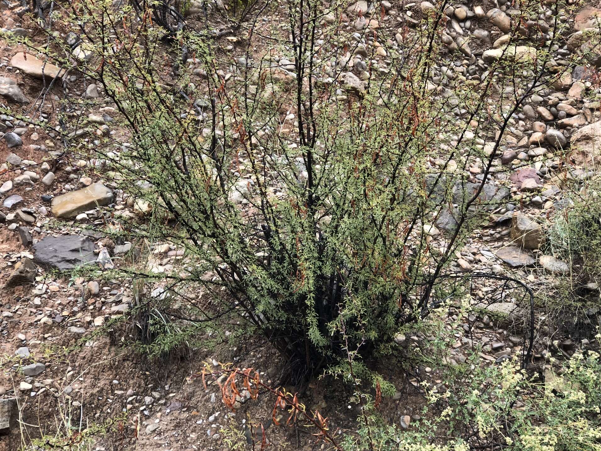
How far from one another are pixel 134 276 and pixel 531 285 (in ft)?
8.45

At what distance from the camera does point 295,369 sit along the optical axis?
294cm

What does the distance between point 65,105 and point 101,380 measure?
2516 millimetres

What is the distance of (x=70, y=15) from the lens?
211 centimetres

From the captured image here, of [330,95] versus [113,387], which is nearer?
[330,95]

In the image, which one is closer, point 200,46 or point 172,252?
point 200,46

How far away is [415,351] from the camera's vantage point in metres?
2.87

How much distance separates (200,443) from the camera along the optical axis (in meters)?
2.83

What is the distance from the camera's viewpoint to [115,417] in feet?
9.75

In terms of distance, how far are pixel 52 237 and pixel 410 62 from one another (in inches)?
124

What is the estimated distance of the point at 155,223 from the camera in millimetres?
2526

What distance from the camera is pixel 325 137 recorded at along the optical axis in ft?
8.72

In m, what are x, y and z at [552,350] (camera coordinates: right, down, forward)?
(1.58, 0.78, 3.07)

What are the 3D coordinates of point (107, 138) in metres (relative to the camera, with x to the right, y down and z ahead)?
(-1.55, -0.70, 3.93)

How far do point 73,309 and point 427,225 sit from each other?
2.65 m

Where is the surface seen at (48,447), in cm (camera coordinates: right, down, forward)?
(-129, 113, 249)

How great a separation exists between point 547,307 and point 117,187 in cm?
274

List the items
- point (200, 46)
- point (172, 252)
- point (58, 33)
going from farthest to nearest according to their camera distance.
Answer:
1. point (58, 33)
2. point (172, 252)
3. point (200, 46)

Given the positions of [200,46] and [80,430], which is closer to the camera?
[200,46]

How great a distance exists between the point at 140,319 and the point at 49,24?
3035mm

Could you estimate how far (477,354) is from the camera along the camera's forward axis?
2.61 metres

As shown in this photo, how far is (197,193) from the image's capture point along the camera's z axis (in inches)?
95.1

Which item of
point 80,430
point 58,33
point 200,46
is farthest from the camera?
point 58,33
